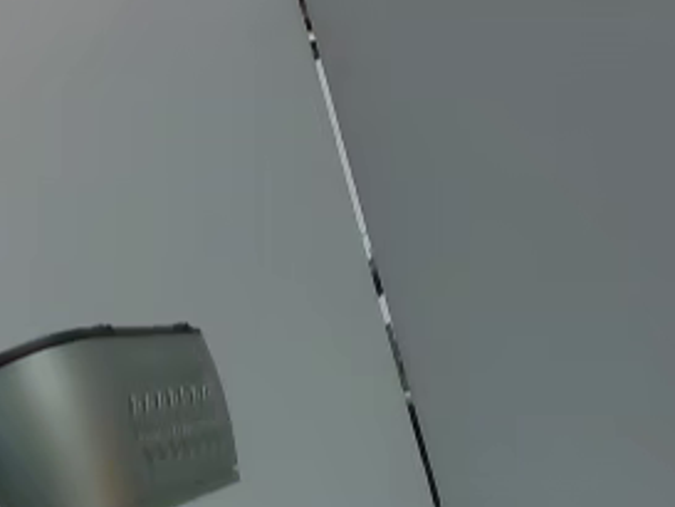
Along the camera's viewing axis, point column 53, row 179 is 848mm out.
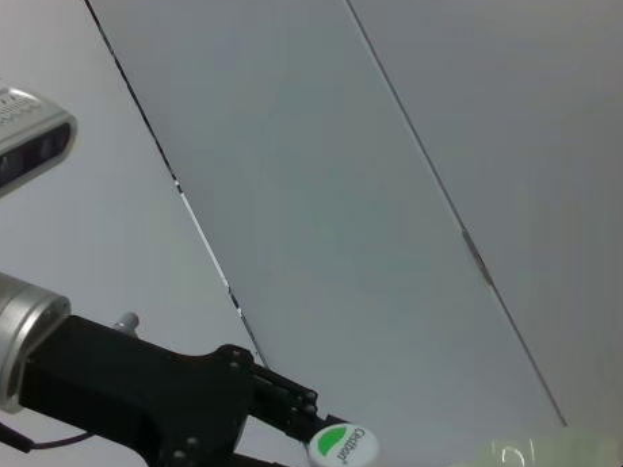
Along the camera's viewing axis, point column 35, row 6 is 950mm out.
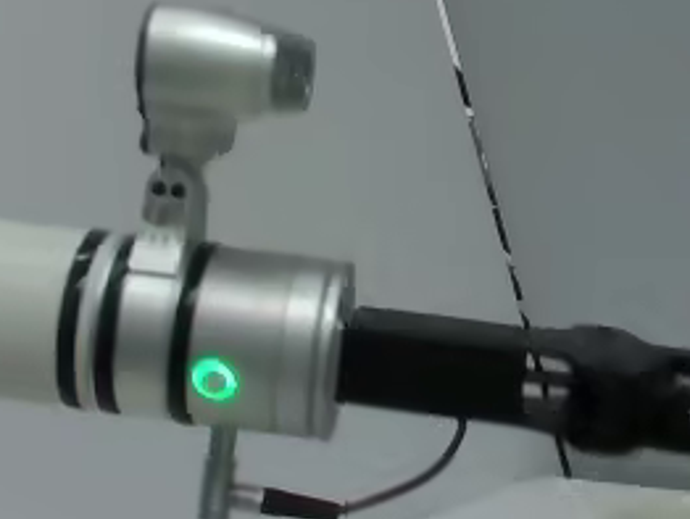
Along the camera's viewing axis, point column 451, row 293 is 987mm out.
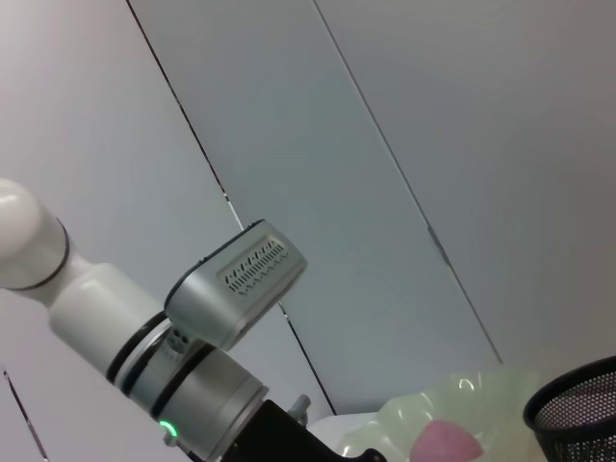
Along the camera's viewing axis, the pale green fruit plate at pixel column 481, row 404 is 587mm out.
